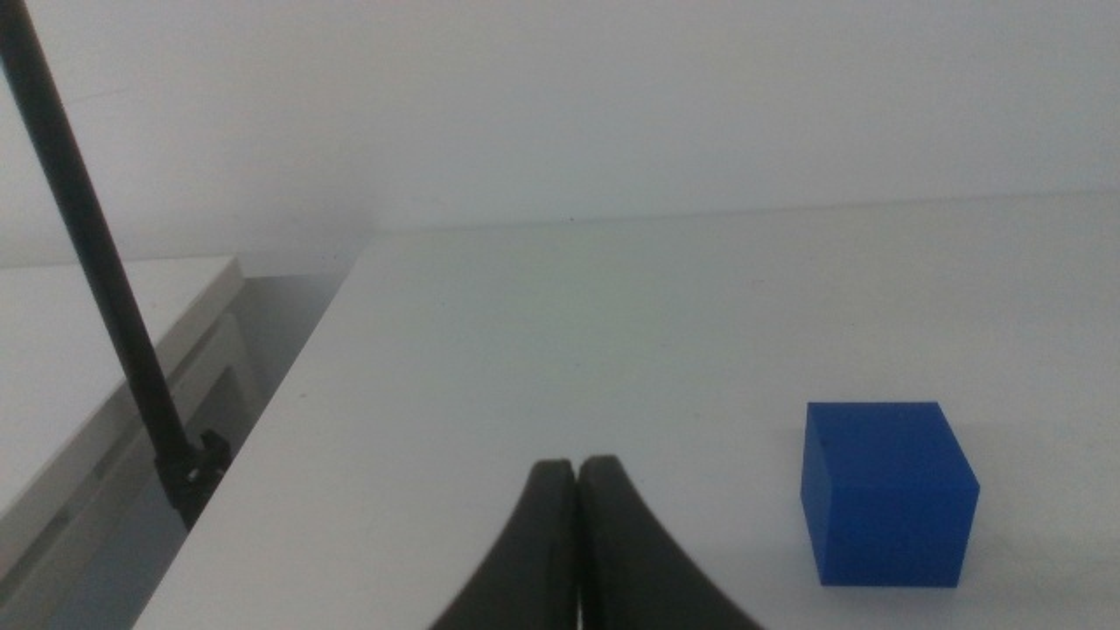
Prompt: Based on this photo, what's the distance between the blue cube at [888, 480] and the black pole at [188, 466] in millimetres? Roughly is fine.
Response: 385mm

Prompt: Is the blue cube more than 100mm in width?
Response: nope

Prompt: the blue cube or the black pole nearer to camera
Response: the blue cube

